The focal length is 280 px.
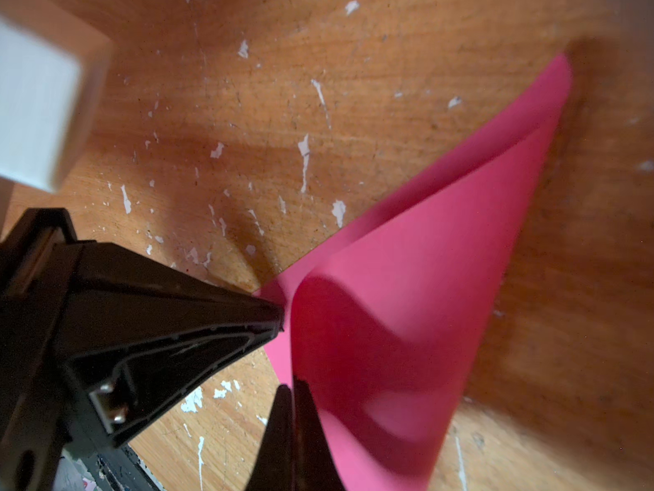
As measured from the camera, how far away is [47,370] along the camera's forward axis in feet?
0.21

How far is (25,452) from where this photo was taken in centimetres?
5.8

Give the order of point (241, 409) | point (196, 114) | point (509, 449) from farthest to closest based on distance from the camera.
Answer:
point (241, 409) → point (196, 114) → point (509, 449)

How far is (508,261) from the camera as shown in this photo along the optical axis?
0.296 feet

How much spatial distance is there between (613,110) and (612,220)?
25 millimetres

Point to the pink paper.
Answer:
(398, 307)

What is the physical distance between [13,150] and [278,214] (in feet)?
0.29

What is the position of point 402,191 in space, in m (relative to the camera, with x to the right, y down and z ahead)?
(0.025, -0.018, 0.100)

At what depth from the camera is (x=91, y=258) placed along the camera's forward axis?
0.296 feet

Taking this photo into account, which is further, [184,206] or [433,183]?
[184,206]

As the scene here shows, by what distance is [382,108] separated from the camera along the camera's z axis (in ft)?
0.32

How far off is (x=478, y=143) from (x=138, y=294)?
0.388ft

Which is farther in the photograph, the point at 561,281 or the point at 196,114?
the point at 196,114

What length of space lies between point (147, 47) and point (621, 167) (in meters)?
0.21

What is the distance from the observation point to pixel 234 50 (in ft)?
0.40

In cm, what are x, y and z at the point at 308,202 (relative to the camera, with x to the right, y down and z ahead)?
(-0.8, -1.7, 11.7)

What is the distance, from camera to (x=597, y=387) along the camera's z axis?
0.09 metres

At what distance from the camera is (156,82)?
0.15 m
